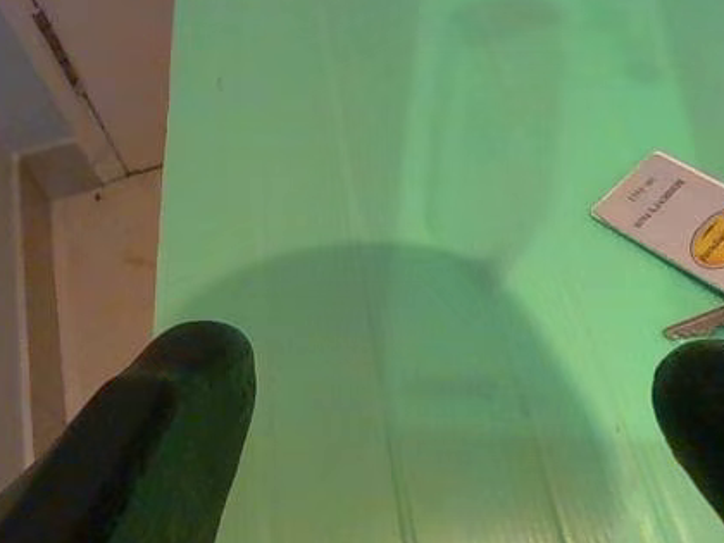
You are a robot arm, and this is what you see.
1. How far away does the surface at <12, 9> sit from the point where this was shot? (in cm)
Approximately 80.9 centimetres.
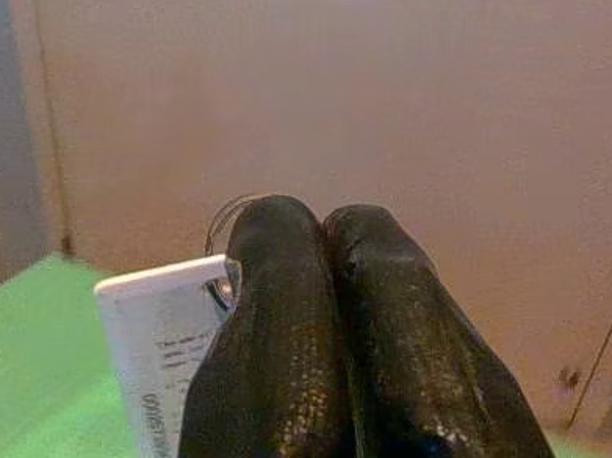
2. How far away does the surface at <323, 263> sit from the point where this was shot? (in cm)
Approximately 8.2 centimetres.
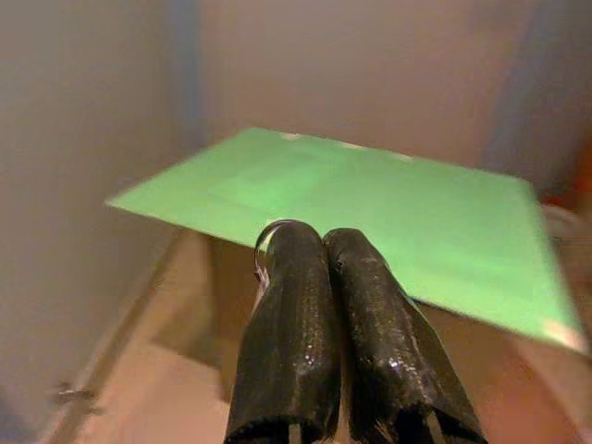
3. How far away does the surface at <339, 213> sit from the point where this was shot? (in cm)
Approximately 50.8 centimetres.
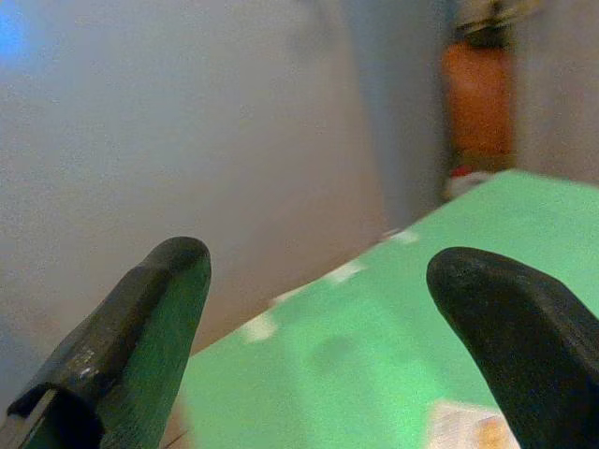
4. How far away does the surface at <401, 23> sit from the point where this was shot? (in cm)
Approximately 91.2 centimetres.
